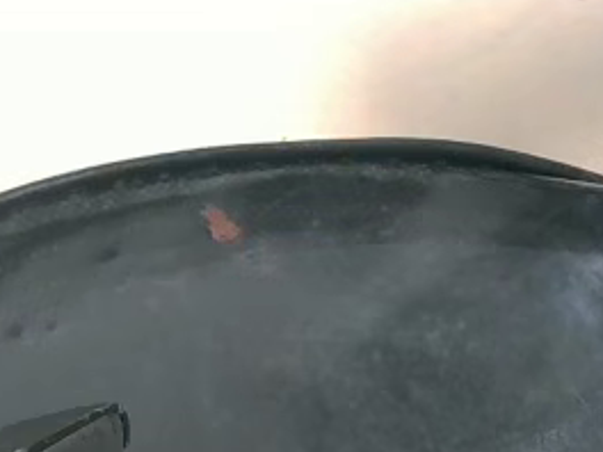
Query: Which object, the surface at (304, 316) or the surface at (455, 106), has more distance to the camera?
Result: the surface at (455, 106)
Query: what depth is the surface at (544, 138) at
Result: about 6.9 in
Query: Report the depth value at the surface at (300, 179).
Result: about 5.5 in
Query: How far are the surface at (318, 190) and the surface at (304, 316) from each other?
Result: about 0.8 in
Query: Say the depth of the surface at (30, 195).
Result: about 5.7 in
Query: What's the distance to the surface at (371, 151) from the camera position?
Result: about 5.5 in
